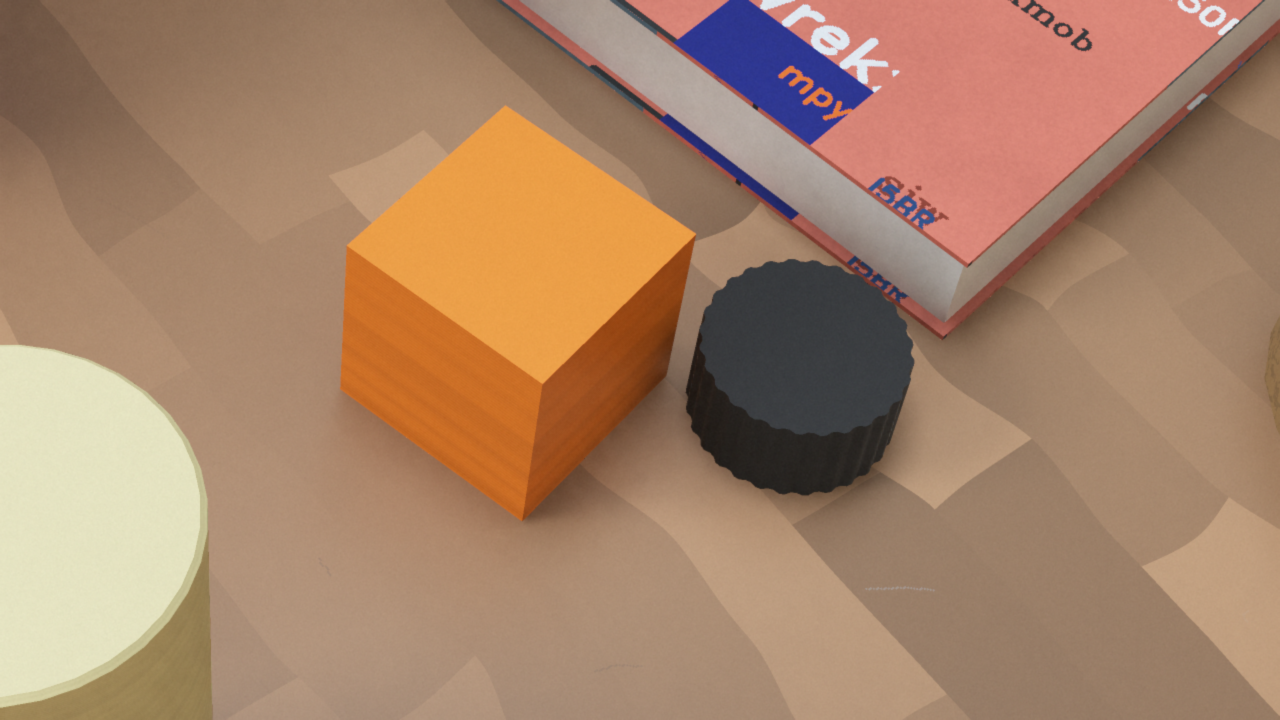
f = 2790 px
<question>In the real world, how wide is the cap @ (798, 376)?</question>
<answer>~3.0 cm</answer>
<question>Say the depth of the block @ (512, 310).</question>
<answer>~37.0 cm</answer>
